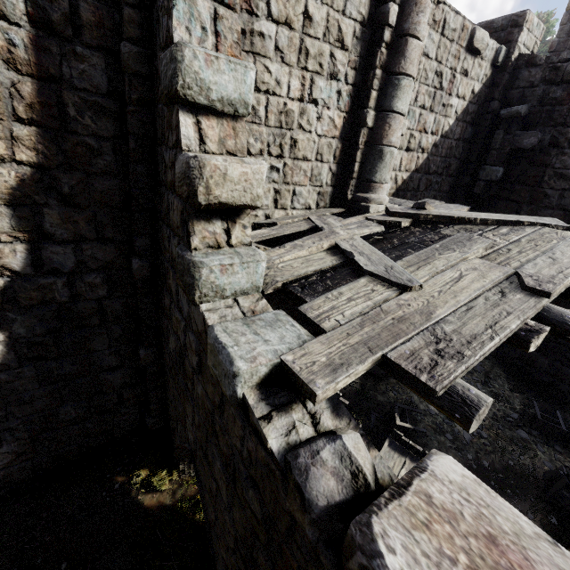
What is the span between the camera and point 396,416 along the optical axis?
20.5 feet

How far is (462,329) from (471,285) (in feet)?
2.96

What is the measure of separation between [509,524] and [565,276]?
319 cm

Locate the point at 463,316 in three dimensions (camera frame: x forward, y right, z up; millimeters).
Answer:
(2791, 1749, -310)

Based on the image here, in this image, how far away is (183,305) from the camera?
136 inches

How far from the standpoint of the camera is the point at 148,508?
191 inches

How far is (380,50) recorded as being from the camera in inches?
210

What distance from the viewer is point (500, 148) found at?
310 inches

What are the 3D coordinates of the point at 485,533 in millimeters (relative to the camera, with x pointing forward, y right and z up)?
(1349, 950, -1178)

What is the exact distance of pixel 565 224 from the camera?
5.16 metres

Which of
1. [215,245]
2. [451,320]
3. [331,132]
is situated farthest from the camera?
[331,132]

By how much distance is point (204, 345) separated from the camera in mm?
2943

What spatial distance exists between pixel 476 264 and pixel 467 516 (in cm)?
307

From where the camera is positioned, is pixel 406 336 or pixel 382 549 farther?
pixel 406 336

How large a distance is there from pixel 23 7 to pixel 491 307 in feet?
19.0

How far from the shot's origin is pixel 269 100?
15.8ft

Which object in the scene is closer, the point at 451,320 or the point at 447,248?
the point at 451,320

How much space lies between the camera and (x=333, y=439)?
185 cm

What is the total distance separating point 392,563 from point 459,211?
5902 mm

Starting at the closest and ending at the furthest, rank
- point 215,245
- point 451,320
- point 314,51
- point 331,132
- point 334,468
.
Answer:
point 334,468, point 451,320, point 215,245, point 314,51, point 331,132

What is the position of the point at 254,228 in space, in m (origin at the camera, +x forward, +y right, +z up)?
(5.60, -0.60, 1.11)

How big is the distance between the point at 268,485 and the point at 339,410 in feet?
2.51

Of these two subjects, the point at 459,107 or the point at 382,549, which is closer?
the point at 382,549
